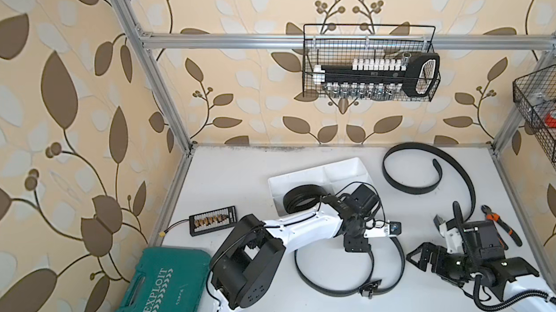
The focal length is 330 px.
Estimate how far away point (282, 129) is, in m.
1.202
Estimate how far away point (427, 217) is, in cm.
102.9
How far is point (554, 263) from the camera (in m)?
0.977
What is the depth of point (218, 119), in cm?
117.2
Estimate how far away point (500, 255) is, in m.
0.656
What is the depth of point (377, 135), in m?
1.221
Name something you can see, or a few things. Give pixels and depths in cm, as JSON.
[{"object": "black bit holder box", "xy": [224, 218], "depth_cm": 101.5}]
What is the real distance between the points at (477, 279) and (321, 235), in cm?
30.1
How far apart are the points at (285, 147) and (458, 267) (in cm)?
74.9
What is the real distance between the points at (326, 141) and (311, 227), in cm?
69.8
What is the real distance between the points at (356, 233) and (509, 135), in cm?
79.2
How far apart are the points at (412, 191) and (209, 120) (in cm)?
75.5
